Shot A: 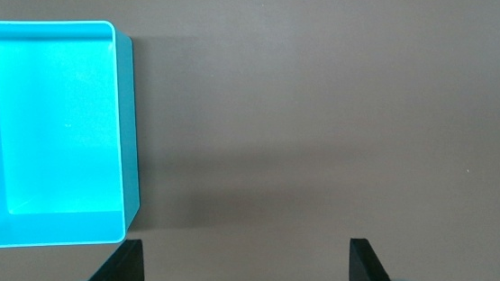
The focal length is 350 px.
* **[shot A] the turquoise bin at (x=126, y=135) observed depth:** 54 centimeters.
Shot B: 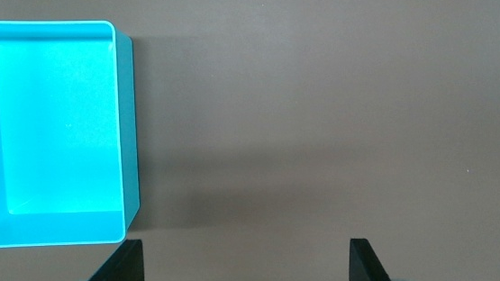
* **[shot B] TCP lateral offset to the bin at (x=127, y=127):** 21 centimeters left.
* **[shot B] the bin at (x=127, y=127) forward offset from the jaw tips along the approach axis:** 38 centimeters.
